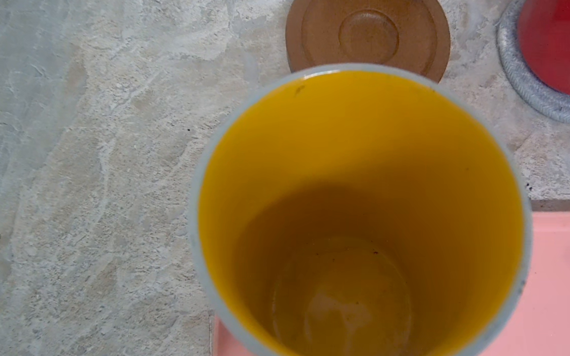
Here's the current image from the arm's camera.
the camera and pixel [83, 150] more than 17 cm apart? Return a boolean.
true
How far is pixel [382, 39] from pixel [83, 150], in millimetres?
It's about 203 mm.
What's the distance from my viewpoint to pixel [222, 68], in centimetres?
Maybe 24.4 cm.
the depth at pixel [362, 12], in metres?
Somewhere near 0.239 m.
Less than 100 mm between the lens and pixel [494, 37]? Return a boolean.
false
